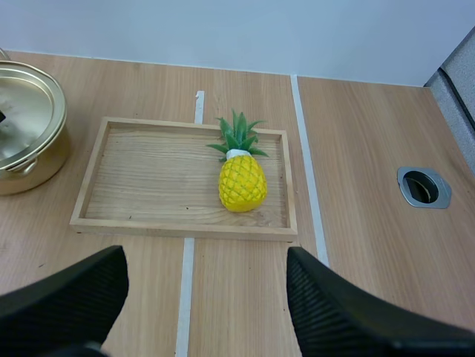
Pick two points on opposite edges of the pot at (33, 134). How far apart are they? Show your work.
True size ≈ 14.8 cm
Edge pixels: (34, 68), (34, 186)
Size in the image = 186 - 68 = 118 px
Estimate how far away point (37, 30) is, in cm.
44.2
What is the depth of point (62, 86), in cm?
44.5
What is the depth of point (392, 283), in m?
0.350
